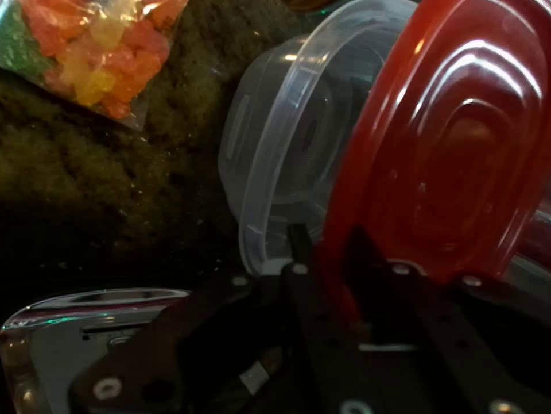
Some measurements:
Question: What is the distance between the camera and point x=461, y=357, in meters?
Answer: 0.085 m

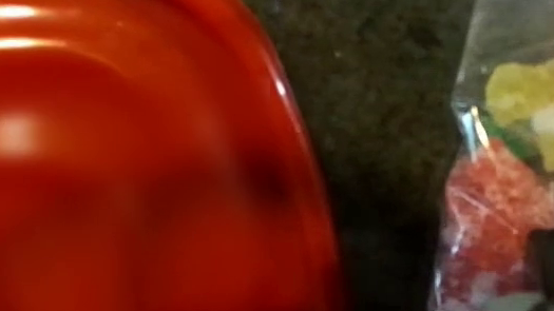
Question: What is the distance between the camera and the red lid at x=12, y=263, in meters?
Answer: 0.186 m

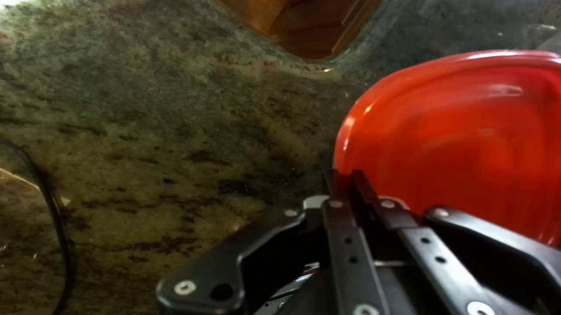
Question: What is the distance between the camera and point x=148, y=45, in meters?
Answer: 0.261 m

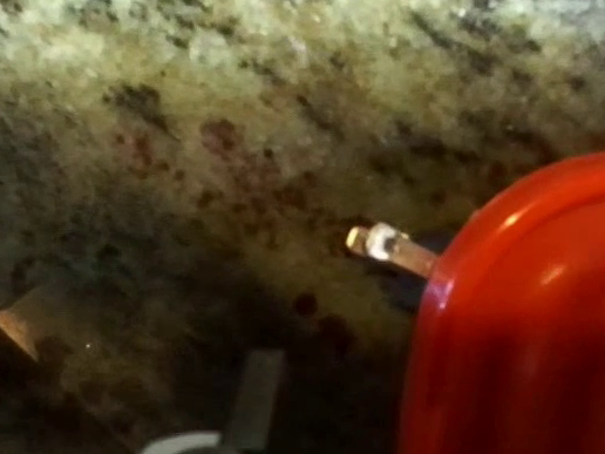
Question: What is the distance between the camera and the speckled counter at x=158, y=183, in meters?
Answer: 0.214 m

